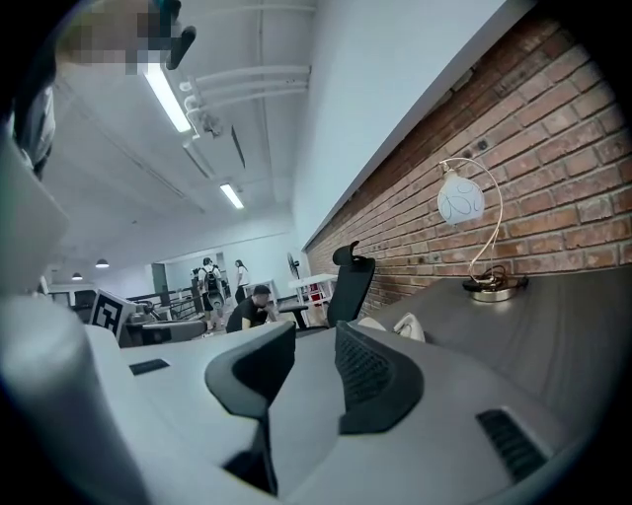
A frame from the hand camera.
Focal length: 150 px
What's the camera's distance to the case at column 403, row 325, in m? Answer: Maybe 0.285 m.
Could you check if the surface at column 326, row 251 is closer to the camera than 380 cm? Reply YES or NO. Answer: YES
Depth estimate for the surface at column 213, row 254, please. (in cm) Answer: It's about 434.0 cm away.
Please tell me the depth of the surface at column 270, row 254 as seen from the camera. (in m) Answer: It's roughly 4.572 m from the lens.
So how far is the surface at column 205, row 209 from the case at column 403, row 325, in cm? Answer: Roughly 581.5 cm in a straight line.
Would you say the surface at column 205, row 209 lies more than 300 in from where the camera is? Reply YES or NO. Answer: NO
